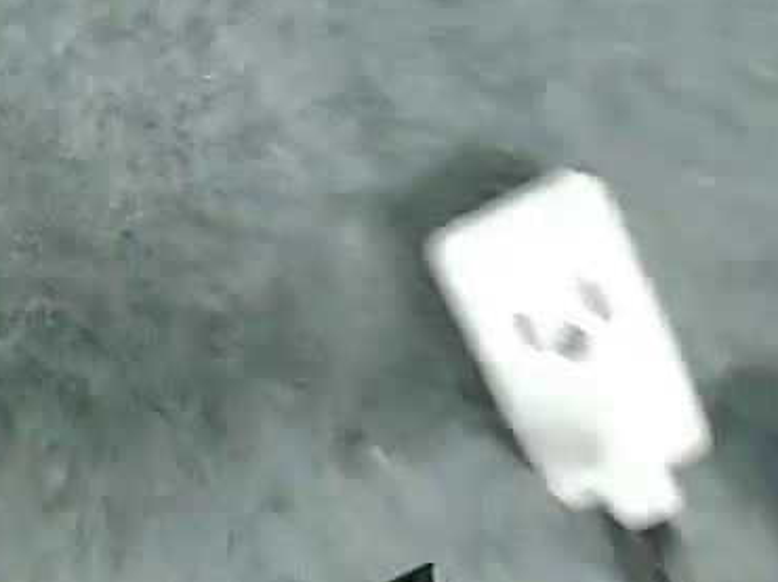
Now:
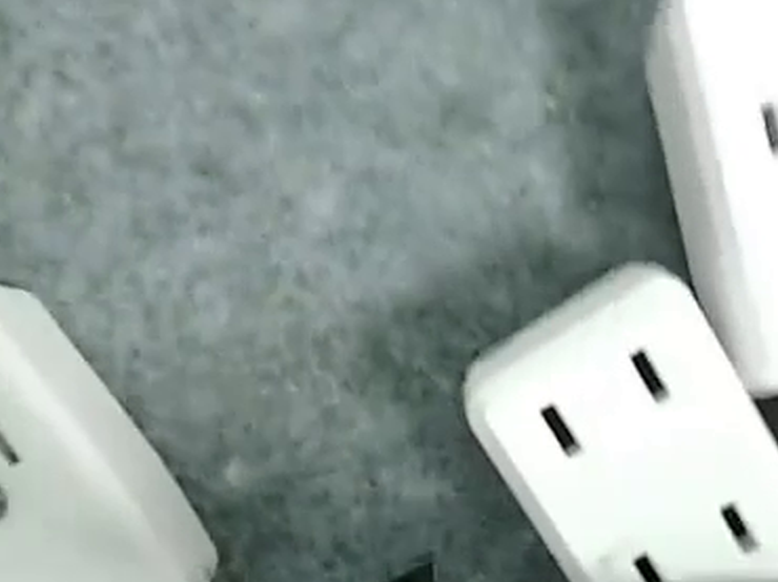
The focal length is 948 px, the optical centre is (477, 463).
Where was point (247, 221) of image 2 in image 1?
[774, 156]
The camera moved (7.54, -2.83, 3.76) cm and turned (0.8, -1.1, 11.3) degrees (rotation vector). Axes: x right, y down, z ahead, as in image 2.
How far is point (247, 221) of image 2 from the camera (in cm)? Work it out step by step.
In image 1: (774, 156)
Lens distortion: small
Without the rotation = (774, 156) rotated by (-0.8, 1.1, -11.3) degrees = (728, 115)
Parallax in x = 728 - 247 = 481 px
Pixels from centre = 728 - 477 = 251 px
Depth = (focal length * move right - pixels from centre * move ahead) / parallax = (948 * 7.54 - 251 * 3.76) / 481 = (7147.92 - 943.76) / 481 = 6204.16 / 481 = 12.9 cm
